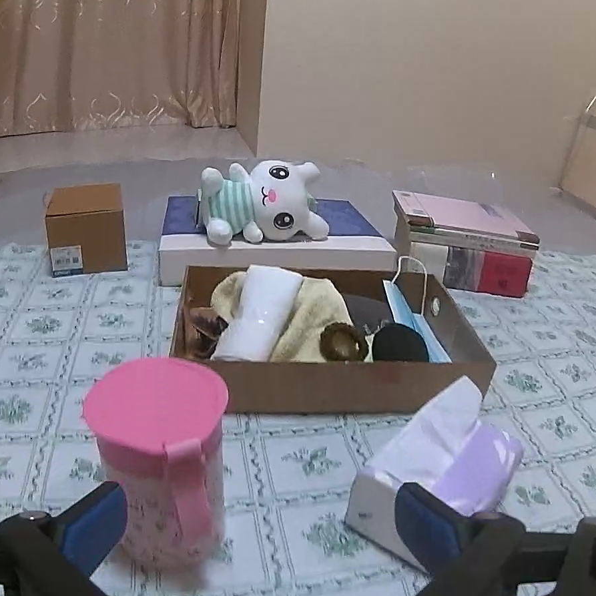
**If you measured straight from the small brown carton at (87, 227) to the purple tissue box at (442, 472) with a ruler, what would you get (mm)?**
601 mm

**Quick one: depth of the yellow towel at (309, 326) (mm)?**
529 mm

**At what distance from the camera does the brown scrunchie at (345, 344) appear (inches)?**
21.0 in

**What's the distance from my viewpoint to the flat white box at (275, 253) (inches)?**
27.8 in

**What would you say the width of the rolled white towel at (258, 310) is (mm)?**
49 mm

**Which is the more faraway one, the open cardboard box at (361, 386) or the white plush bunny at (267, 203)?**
the white plush bunny

